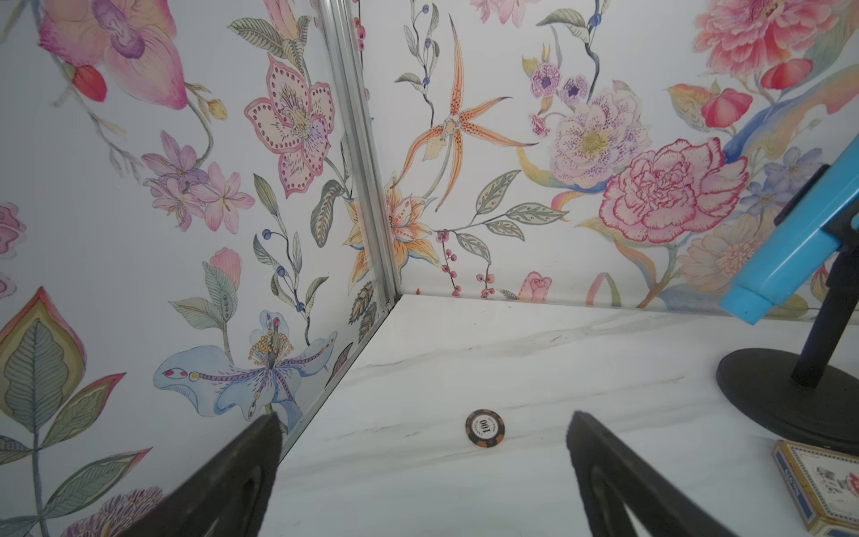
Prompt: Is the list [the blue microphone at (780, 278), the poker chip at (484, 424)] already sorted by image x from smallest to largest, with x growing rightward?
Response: no

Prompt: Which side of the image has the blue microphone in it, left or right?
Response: right

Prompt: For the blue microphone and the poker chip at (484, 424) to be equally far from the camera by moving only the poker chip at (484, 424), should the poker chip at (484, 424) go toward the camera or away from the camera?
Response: toward the camera

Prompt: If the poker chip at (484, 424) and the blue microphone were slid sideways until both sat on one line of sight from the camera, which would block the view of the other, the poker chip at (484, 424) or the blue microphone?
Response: the blue microphone

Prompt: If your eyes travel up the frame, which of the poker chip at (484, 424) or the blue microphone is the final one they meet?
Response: the blue microphone

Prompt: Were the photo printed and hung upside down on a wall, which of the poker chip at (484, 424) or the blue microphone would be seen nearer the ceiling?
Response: the poker chip

